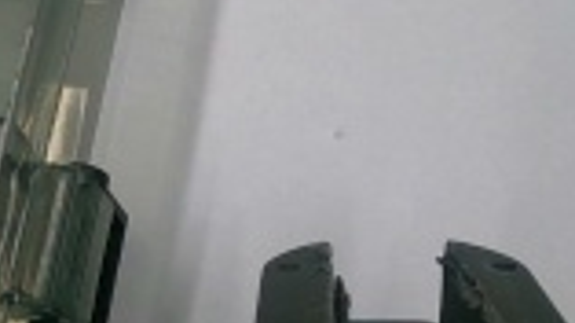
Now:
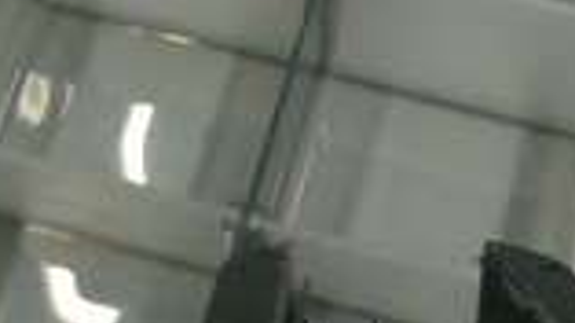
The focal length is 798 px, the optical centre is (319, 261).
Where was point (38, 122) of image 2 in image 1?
out of view
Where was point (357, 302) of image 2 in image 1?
out of view
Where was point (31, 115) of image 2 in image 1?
out of view
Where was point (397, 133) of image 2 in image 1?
out of view
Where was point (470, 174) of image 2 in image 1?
out of view
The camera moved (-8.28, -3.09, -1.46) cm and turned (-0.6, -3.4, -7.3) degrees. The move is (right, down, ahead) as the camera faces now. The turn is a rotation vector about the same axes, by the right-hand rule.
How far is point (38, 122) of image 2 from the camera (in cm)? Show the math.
In image 1: out of view, so can't triangulate
Depth: about 16.8 cm
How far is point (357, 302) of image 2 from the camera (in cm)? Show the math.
In image 1: out of view, so can't triangulate
Depth: about 15.1 cm
